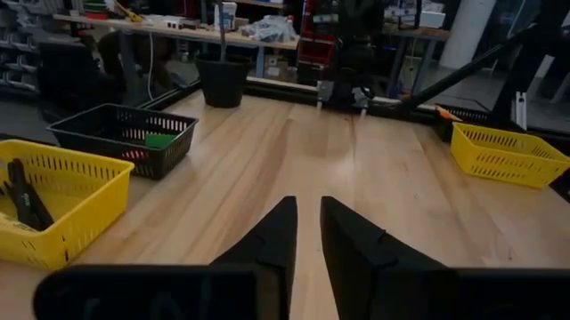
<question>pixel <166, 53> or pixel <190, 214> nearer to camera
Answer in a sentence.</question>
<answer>In the depth comparison of pixel <166, 53> and pixel <190, 214>, the closer one is pixel <190, 214>.</answer>
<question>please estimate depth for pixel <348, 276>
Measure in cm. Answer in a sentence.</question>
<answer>The distance between the lens and pixel <348, 276> is 7.6 centimeters.</answer>
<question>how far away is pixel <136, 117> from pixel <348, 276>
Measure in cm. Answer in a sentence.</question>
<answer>The distance from pixel <348, 276> to pixel <136, 117> is 44.6 centimeters.</answer>
